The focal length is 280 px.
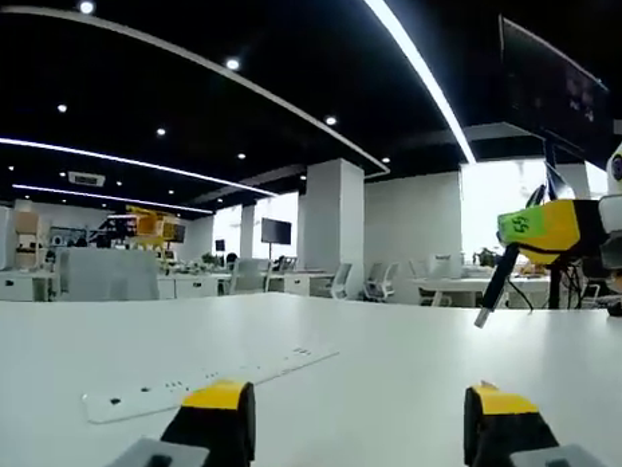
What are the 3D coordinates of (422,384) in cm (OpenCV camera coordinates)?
(10.2, 14.3, 22.3)

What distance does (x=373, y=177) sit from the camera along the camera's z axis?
568.2 cm

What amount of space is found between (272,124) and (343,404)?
4.087 metres

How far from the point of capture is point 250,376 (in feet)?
0.828

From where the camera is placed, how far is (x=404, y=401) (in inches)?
7.56

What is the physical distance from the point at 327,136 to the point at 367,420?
429.7cm

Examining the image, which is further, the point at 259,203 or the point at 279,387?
the point at 259,203

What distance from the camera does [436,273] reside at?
212.8 centimetres

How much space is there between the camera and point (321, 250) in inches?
172.43

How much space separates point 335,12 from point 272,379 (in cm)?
262.8

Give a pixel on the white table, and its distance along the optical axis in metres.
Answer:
[359, 350], 0.345 metres

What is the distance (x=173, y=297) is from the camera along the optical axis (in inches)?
78.81

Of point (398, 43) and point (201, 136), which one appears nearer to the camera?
point (398, 43)

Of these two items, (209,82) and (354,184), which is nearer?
(209,82)

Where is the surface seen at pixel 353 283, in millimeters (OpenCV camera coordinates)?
(648, 777, 4286)

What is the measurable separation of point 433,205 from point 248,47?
4029 mm

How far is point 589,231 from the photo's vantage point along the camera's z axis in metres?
0.102

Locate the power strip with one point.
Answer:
(205, 381)

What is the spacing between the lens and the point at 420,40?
2079mm
